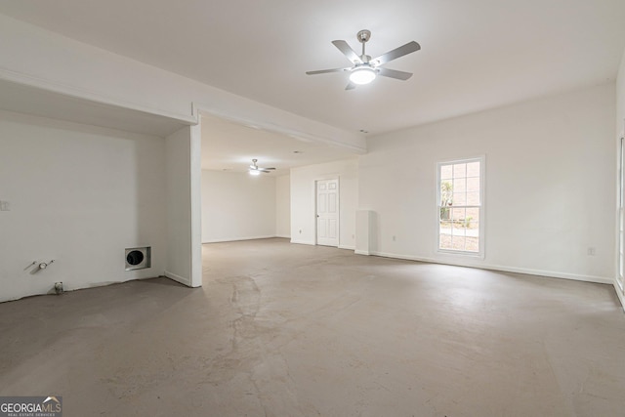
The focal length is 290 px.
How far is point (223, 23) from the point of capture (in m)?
2.81

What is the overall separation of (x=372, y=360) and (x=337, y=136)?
5107 millimetres

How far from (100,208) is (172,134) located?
1.56m

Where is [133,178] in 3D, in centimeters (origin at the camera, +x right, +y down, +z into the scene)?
(-290, -49, 466)

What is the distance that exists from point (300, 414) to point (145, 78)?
399 cm

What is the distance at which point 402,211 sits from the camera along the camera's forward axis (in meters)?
6.57

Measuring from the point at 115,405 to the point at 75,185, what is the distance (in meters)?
3.64

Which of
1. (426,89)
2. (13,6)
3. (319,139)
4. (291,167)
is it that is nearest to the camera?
(13,6)

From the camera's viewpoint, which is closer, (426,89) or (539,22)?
(539,22)

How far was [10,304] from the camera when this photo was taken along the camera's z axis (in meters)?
3.51

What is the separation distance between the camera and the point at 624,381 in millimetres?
1925

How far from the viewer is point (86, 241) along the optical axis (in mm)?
4230

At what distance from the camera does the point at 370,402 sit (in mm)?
1711

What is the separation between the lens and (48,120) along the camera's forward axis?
3.93 meters

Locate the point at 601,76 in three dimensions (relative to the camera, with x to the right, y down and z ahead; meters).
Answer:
(4.03, -1.84, 4.02)

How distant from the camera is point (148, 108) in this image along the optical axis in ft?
12.0

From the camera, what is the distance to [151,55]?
134 inches

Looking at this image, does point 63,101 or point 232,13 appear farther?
point 63,101

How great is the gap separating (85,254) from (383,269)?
192 inches

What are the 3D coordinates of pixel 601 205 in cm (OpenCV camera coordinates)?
(435, -4, 435)

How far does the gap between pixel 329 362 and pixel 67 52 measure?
13.2 ft

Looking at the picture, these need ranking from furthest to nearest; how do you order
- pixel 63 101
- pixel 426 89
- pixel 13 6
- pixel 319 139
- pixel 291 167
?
pixel 291 167 → pixel 319 139 → pixel 426 89 → pixel 63 101 → pixel 13 6

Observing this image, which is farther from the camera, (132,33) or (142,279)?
(142,279)
